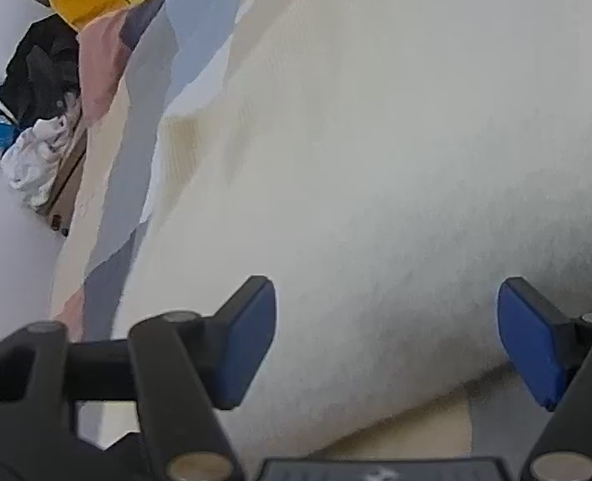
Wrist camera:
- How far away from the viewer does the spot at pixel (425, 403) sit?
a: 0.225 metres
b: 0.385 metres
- a
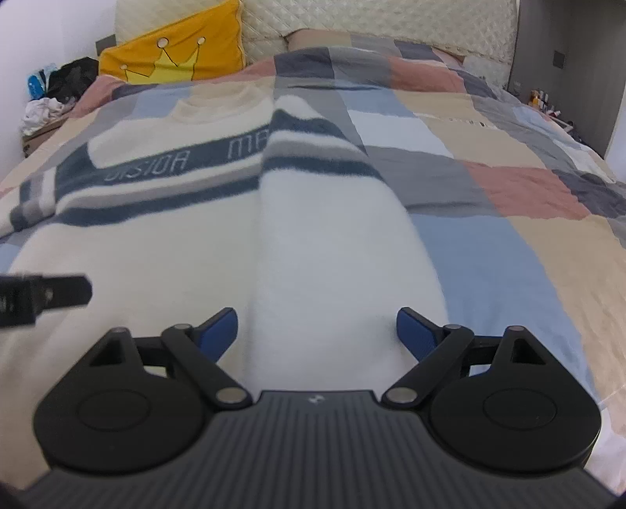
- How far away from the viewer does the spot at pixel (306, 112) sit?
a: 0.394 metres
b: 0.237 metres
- a
